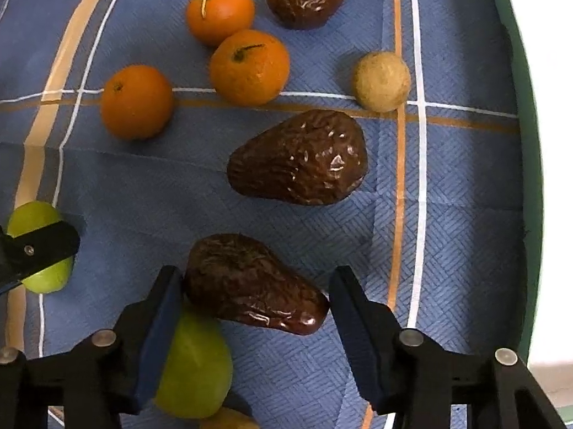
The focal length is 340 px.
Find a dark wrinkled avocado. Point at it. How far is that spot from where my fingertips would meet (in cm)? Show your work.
Where the fingertips would meet: at (256, 279), depth: about 12.9 cm
Dark wrinkled avocado: at (234, 279), depth: about 11.7 cm
Ahead = object depth - fingertip depth = 11.7 - 12.9 = -1.2 cm
Right of the fingertips: about -0.8 cm
Down from the fingertips: about -0.4 cm
Total distance = sqrt(ahead^2 + right^2 + down^2) = sqrt((-1.2)^2 + (-0.8)^2 + (-0.4)^2) = 1.5 cm
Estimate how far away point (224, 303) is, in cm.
11.7
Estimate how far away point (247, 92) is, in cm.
14.1
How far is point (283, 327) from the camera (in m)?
0.118
